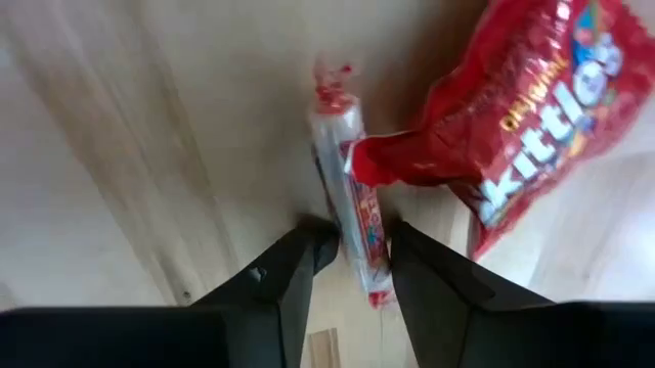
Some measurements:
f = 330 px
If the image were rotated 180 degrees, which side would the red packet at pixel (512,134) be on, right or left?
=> Left.
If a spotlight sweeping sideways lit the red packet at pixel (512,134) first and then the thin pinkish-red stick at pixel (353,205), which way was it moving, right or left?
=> Left.
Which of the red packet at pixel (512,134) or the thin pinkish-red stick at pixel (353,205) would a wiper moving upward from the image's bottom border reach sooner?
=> The thin pinkish-red stick.
